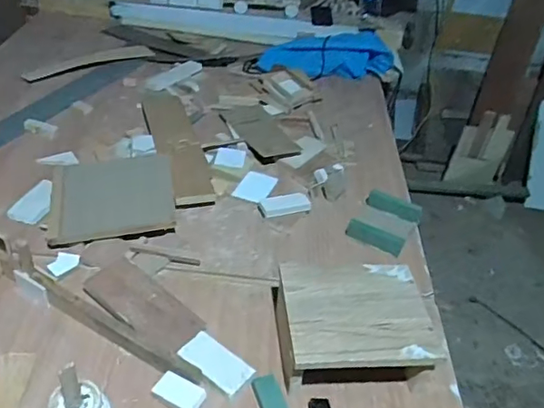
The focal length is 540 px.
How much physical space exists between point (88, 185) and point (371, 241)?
576 mm

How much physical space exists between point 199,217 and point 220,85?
1.771 ft

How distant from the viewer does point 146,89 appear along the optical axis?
1.489m

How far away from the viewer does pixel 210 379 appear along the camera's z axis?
2.684 feet

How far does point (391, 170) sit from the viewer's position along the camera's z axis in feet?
4.239

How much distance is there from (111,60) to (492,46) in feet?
5.437

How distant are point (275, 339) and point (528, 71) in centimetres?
197.7

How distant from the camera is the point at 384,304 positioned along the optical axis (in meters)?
0.858

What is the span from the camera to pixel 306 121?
1444mm

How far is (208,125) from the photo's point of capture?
1381 mm

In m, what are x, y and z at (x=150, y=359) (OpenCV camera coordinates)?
(-0.190, 0.242, 0.831)

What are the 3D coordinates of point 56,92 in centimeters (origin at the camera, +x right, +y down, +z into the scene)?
(-57.5, -29.7, 141.8)

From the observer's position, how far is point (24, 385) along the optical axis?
2.582ft

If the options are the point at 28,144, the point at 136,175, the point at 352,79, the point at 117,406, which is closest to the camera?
the point at 117,406

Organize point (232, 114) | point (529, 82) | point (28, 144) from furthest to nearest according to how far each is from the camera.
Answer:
point (529, 82), point (232, 114), point (28, 144)

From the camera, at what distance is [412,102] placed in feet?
8.474

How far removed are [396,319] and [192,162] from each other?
0.585 m

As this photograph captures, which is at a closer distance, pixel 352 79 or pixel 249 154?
pixel 249 154

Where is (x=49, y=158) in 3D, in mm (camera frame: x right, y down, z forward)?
(-503, -103, 1198)

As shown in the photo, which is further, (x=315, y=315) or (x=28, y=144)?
(x=28, y=144)

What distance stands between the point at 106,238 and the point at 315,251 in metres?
0.410

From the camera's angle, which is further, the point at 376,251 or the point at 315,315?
the point at 376,251

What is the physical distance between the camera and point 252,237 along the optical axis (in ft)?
3.560
